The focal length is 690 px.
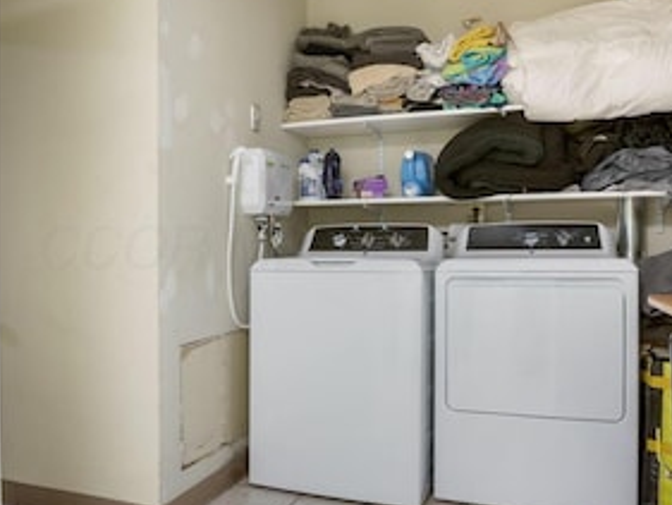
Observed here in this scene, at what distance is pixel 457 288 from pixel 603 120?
108 centimetres

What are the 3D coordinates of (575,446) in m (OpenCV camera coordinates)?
(0.91, 0.77, 2.99)

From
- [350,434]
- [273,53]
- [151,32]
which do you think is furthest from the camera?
[273,53]

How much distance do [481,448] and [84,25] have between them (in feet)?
7.79

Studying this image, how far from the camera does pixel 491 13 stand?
3.84 meters

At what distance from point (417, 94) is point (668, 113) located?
1039 millimetres

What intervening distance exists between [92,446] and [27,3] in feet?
5.99

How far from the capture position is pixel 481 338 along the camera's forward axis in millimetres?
3052

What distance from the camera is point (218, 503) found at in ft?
9.59

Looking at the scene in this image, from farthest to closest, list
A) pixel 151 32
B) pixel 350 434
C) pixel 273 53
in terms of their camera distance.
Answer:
pixel 273 53, pixel 350 434, pixel 151 32

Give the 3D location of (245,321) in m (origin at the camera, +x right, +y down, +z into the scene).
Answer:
(-0.45, 0.33, 3.26)

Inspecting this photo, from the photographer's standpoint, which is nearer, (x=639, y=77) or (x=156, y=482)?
(x=156, y=482)

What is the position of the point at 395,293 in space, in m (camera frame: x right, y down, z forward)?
(0.22, 0.17, 2.98)

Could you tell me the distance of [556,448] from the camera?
3.00m

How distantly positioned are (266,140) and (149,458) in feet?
5.66

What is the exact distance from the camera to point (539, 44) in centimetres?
328

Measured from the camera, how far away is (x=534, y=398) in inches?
119

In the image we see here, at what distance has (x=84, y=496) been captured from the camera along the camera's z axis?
2.60m

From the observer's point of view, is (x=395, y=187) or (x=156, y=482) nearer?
(x=156, y=482)

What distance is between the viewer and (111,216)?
256 cm

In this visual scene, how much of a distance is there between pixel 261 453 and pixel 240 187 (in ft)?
3.98

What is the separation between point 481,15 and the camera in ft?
12.6

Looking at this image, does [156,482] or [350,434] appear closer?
[156,482]
